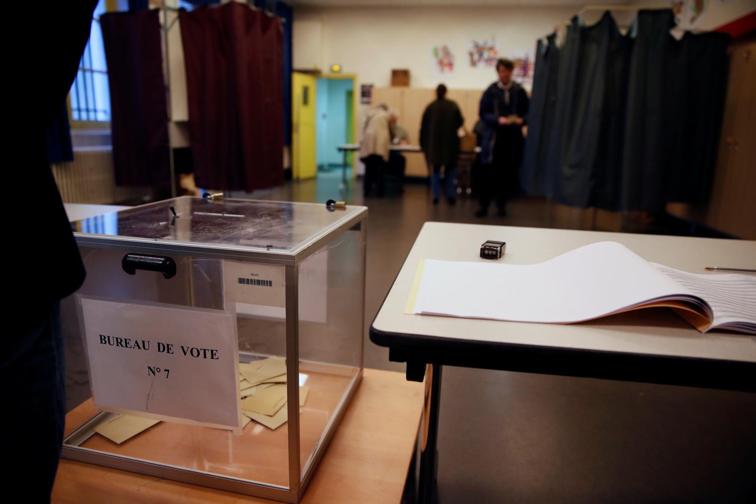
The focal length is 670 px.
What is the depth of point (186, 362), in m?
1.223
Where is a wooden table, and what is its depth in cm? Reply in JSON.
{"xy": [336, 475], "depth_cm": 133.4}
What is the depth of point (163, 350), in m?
1.230
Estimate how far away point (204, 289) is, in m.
1.219
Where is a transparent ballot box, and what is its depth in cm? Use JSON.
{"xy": [215, 340], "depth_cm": 119.4}
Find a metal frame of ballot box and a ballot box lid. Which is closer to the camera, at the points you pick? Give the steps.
Metal frame of ballot box: pixel (293, 355), depth ≈ 117.8 cm
Ballot box lid: pixel (218, 228), depth ≈ 135.0 cm
Depths: 117.8 < 135.0
Answer: metal frame of ballot box
